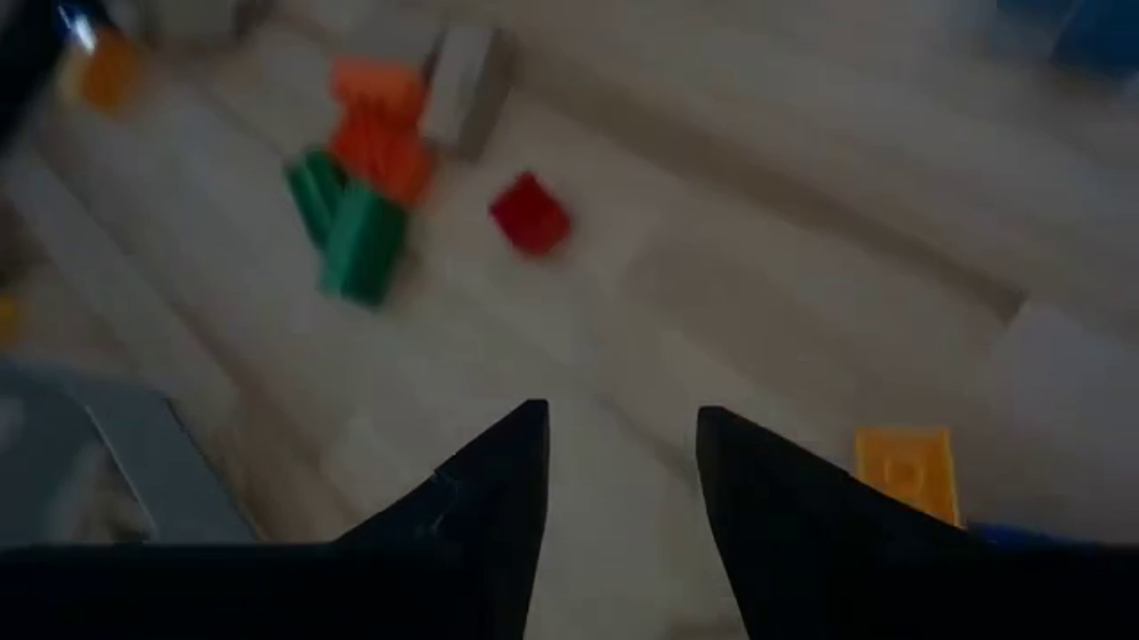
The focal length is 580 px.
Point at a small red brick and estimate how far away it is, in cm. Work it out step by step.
Location: (527, 212)
Endpoints: (505, 191), (555, 244)
Apparent size = sqrt((555 - 505)^2 + (244 - 191)^2) = 73 px
True size ≈ 3.8 cm
Distance = focal length * true size / apparent size = 580 * 3.8 / 73 = 30.2 cm
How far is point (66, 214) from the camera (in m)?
0.472
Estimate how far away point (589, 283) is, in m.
0.300
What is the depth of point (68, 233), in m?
0.465
